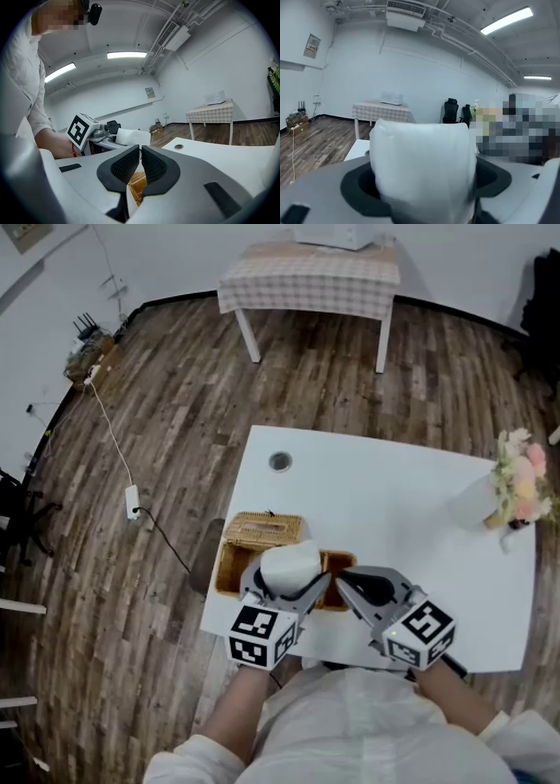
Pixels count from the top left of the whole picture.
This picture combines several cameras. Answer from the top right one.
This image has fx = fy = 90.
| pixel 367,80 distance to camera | 210 centimeters |
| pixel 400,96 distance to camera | 182 centimeters |
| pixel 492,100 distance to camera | 329 centimeters |
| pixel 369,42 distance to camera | 184 centimeters |
